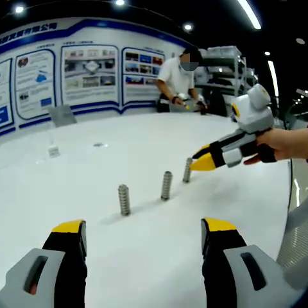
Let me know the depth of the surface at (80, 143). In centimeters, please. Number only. 49.8
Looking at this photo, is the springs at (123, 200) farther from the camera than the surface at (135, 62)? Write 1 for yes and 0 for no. 0
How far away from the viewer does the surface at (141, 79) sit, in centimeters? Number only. 225.4
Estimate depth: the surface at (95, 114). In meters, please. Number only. 2.023
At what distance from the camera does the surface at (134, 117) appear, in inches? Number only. 42.3
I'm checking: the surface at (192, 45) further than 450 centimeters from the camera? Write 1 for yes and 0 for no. 0
